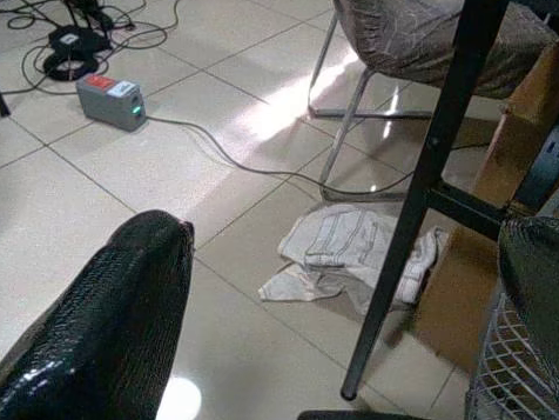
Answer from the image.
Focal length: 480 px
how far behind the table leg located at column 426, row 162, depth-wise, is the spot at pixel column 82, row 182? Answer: 0.663 meters
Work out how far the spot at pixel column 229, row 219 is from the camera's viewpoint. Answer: 1.088 meters
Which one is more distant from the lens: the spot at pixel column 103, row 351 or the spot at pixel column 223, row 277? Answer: the spot at pixel column 223, row 277
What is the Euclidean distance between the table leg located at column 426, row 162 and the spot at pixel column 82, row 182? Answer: 0.907 meters
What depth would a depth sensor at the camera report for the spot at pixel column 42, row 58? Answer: 1.514 meters
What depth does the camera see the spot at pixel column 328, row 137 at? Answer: 1.290 meters
